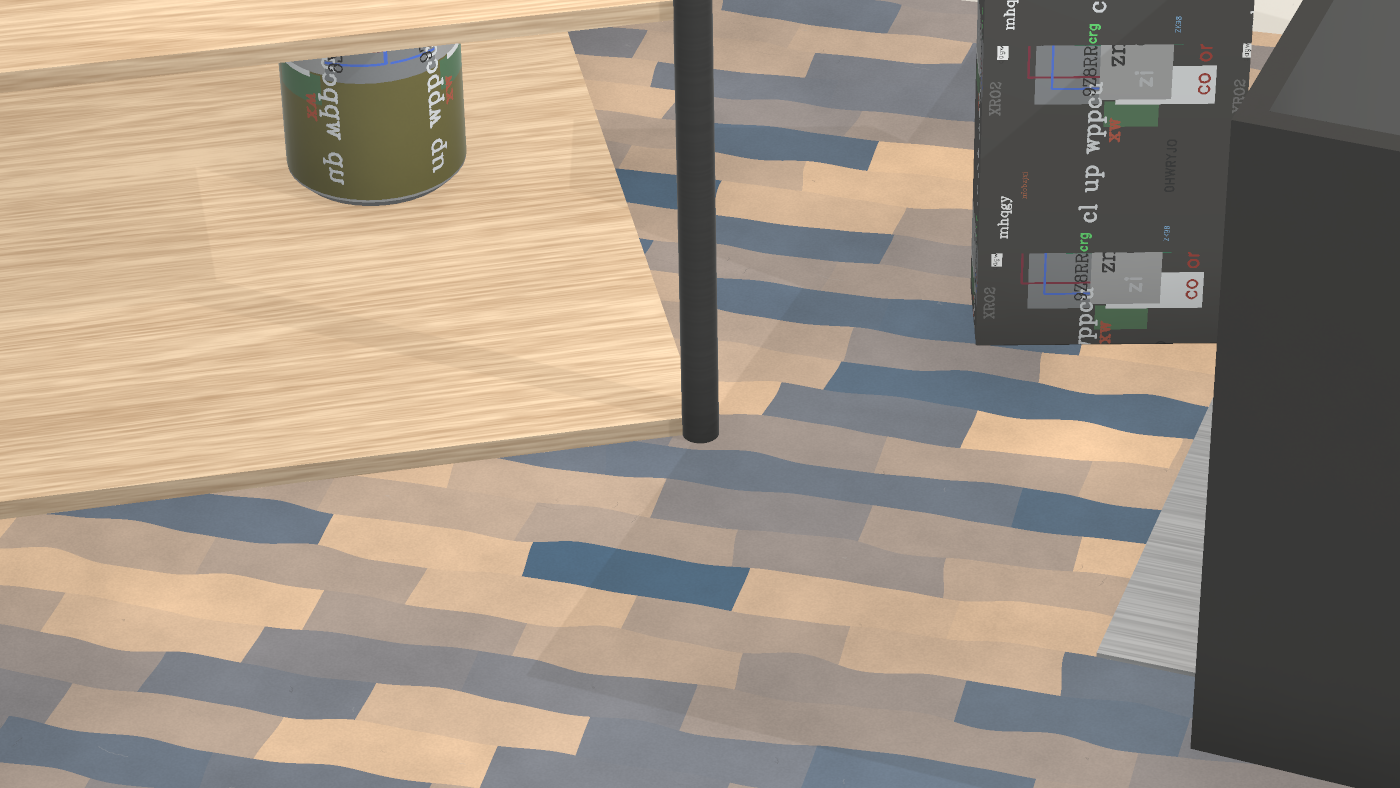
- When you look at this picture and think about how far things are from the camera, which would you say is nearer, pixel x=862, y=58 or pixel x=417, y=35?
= pixel x=417, y=35
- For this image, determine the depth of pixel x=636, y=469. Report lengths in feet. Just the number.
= 4.5
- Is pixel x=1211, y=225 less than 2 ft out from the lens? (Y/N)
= N
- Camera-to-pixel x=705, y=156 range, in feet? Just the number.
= 4.4
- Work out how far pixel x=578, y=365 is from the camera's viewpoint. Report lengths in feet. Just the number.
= 4.7
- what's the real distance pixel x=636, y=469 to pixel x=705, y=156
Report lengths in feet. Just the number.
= 0.4
